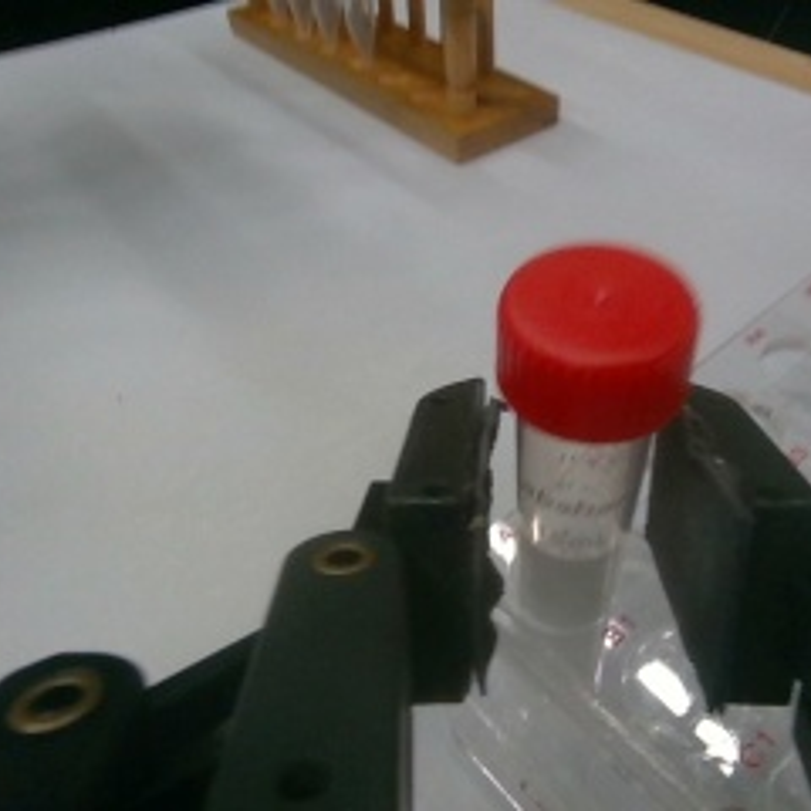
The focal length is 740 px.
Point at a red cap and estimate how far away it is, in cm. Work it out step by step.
Position in the image: (596, 302)
Edge pixels: (498, 342), (694, 342)
Apparent size = 694 - 498 = 196 px
Physical size: about 1.7 cm
Distance from the camera = focal length * physical size / apparent size = 740 * 1.7 / 196 = 6.4 cm
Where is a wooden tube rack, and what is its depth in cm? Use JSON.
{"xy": [427, 82], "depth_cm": 38.6}
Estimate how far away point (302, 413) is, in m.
0.24
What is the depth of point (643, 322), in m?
0.06
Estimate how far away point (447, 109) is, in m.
0.36
